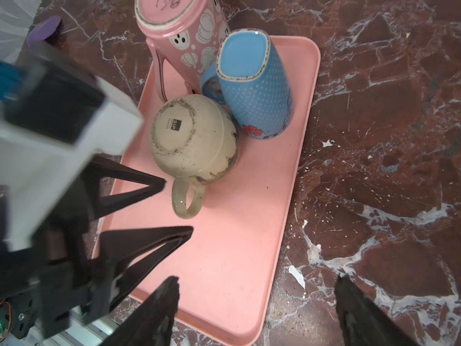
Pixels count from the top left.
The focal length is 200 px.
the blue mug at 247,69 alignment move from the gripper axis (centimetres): 0.4 to the left; 8.8 up
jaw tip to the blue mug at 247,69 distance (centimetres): 15.8
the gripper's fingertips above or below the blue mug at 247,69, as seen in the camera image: below
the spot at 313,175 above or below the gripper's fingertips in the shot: above
